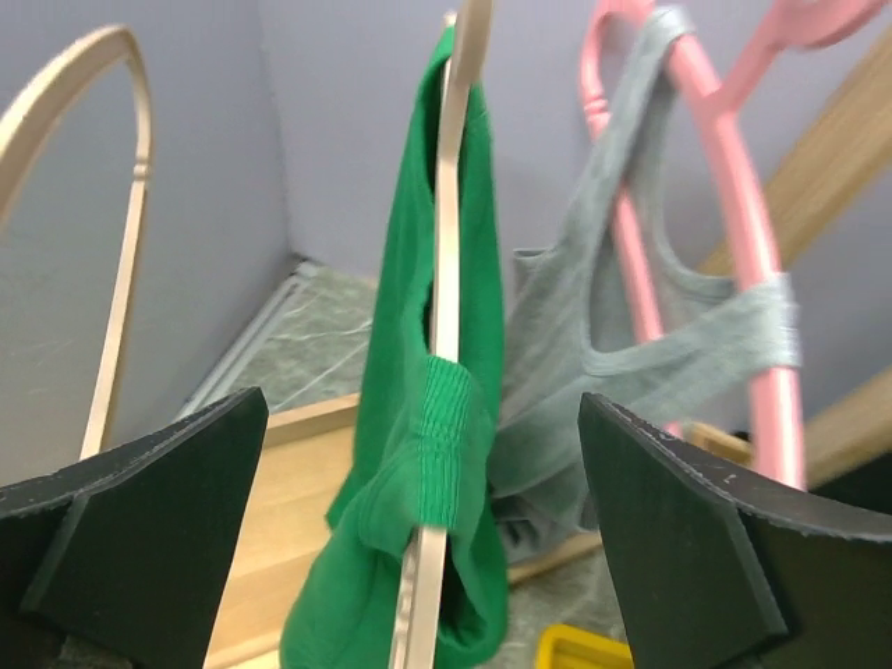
Which direction and how far sideways to align the fingertips with the thick curved hook at pixel (35, 112)? Answer in centimetres.

Left by 14.6 cm.

Along the approach axis, how far is the thick curved hook at pixel (35, 112) ahead of the jaws? Answer in centimetres.

10.7 cm.

